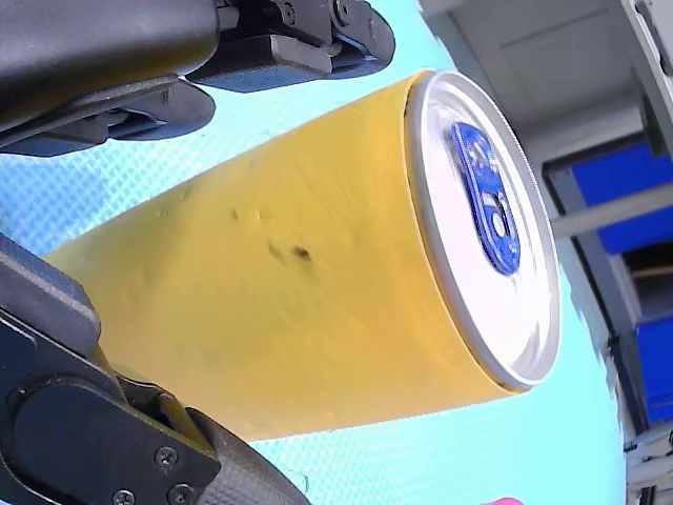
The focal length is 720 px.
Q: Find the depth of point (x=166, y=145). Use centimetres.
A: ~29.0 cm
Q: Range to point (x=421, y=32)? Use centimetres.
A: ~49.9 cm
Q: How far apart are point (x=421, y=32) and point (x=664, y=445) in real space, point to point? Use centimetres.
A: ~199.8 cm
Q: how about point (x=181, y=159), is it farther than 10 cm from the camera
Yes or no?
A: yes
